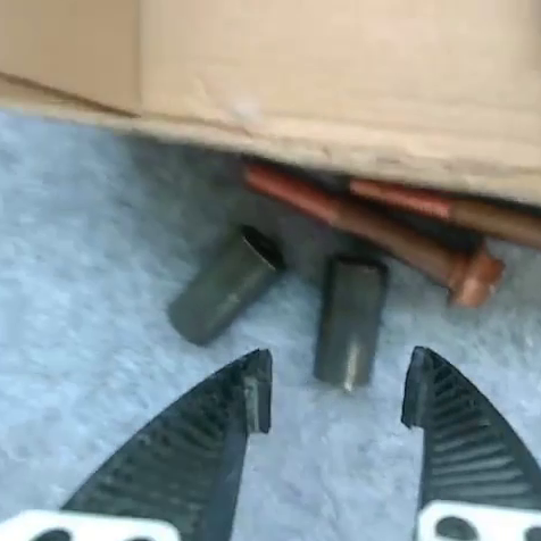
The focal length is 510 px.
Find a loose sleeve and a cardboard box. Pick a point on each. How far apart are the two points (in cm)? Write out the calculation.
Loose sleeve: at (349, 321), depth ≈ 15.3 cm
Cardboard box: at (309, 80), depth ≈ 14.4 cm
Difference across the image ≈ 6.9 cm
Depth difference = 15.3 - 14.4 = 0.9 cm
Straight-line distance = √(difference across the image² + depth difference²) = √(6.9² + 0.9²) = 7.0 cm
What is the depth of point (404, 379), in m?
0.152
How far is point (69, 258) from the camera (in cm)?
17.2
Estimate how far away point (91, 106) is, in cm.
13.6
